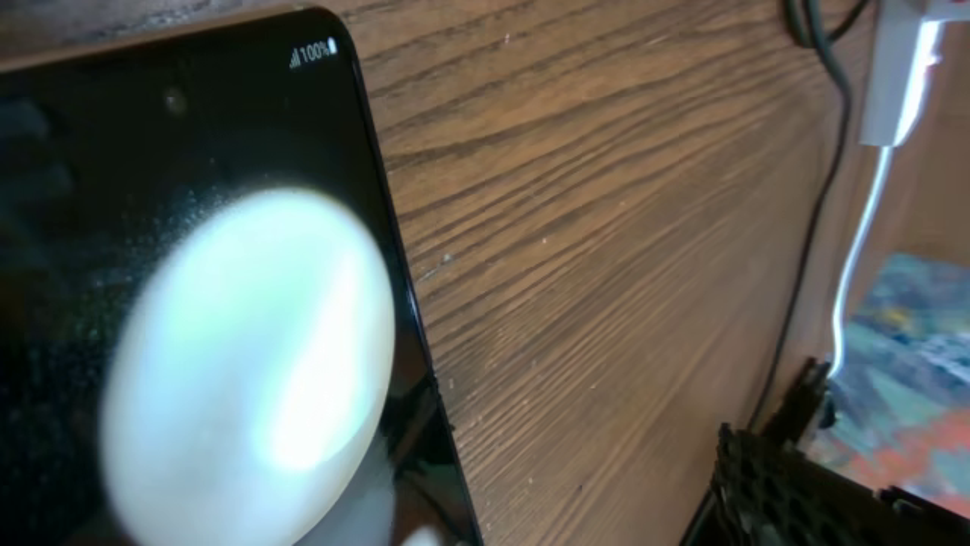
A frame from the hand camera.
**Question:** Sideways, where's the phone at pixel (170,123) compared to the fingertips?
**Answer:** left: 4.1 centimetres

